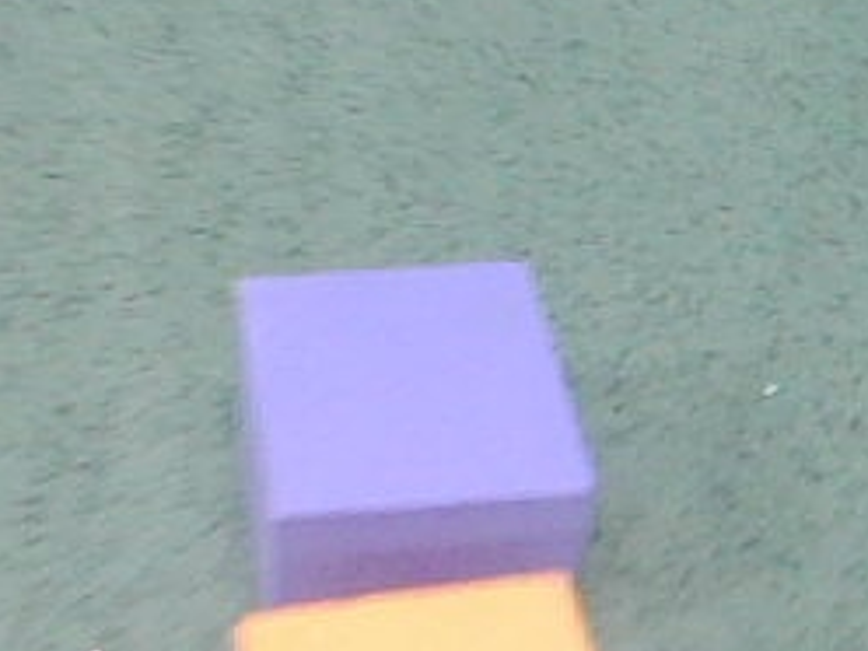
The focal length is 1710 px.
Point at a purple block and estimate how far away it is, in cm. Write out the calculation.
Location: (411, 421)
Edge pixels: (250, 442), (575, 418)
Size in the image = √((575 − 250)² + (442 − 418)²) = 326 px
Real size ≈ 6.1 cm
Distance = focal length × real size ÷ size in the image = 1710 × 6.1 ÷ 326 = 32.0 cm
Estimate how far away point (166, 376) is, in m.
0.405
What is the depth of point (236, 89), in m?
0.473
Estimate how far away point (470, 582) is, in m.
0.299
